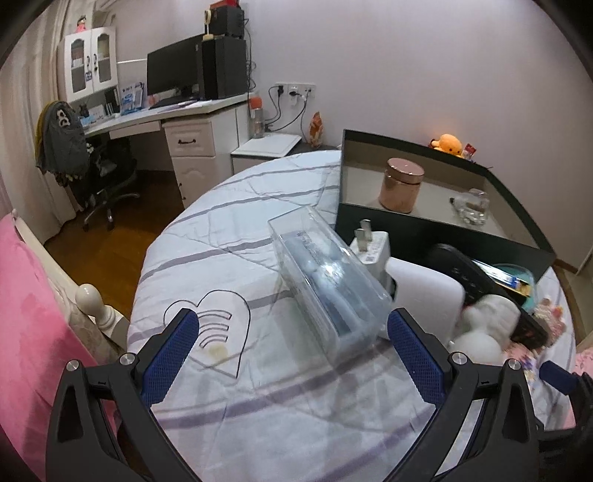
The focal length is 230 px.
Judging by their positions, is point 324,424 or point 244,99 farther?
point 244,99

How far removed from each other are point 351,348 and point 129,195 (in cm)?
200.4

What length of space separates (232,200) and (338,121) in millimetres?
1241

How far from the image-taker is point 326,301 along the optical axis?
0.111 m

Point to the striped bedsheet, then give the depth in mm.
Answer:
(230,237), 206 mm

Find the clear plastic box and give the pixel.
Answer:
[326, 281]

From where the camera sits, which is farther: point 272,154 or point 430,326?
point 272,154

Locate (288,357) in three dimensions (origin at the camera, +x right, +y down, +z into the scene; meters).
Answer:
(-0.002, 0.070, 0.128)

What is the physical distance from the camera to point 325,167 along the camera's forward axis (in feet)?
1.106

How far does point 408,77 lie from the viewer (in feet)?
2.981

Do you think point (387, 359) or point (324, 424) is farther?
point (387, 359)

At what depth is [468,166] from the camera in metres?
0.295

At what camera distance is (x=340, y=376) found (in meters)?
0.119

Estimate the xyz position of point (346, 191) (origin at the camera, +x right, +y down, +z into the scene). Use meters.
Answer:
(0.070, -0.066, 0.277)

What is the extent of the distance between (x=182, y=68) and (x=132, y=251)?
1.218m

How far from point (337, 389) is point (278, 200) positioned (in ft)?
0.664

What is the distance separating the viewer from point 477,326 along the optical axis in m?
0.106

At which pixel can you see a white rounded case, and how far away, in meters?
(426, 296), 0.112 meters

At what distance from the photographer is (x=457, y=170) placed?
1.005 ft

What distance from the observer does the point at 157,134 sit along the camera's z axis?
1.573 metres
